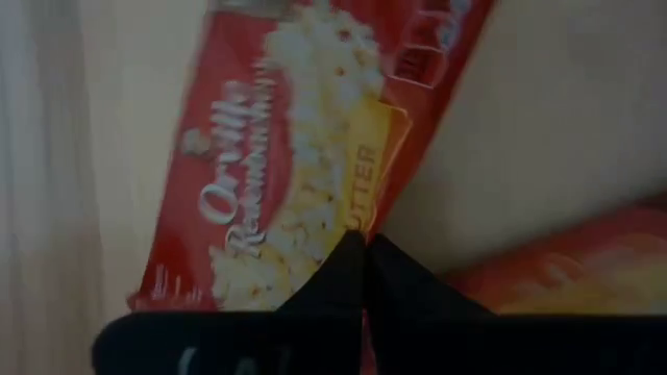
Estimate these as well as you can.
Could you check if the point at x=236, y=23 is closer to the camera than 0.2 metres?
Yes
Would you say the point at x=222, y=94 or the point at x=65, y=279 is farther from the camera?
point at x=65, y=279
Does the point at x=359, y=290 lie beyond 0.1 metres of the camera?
No
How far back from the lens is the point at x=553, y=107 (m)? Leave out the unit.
0.119
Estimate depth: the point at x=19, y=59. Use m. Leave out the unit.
0.167
